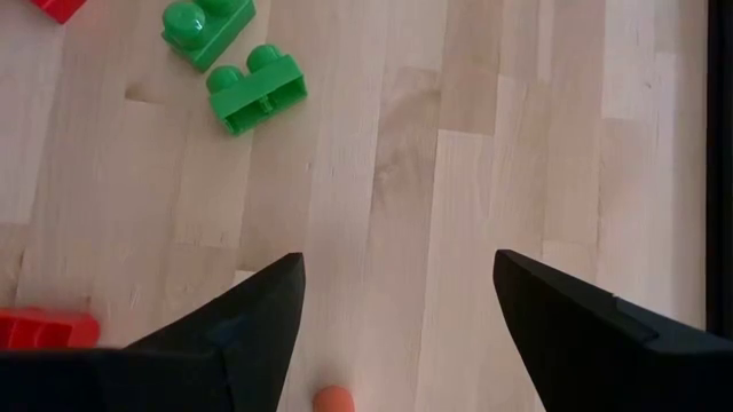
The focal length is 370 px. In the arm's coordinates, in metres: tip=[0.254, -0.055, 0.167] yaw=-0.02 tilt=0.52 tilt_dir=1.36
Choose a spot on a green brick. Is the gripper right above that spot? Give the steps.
Green brick: at (253, 96)
Spot straight below the gripper: (348, 265)
Offset right in the image ≈ -0.067 m
Offset up in the image ≈ 0.110 m
Image right, in the arm's axes = (cos(yaw), sin(yaw)) = (cos(-0.02), sin(-0.02)) = (1.000, -0.020)
Image up, in the arm's axes = (-sin(yaw), cos(yaw)) = (0.020, 1.000)
Move = offset right · image right + offset up · image up = -0.067 · (1.000, -0.020) + 0.110 · (0.020, 1.000) = (-0.065, 0.111) m
Goal = tip + move = (0.254, -0.055) + (-0.065, 0.111) = (0.189, 0.056) m
Distance to move = √((-0.065)² + 0.111²) = 0.129 m
Lined up (within 0.02 m)? 0.129 ≥ 0.02, so no
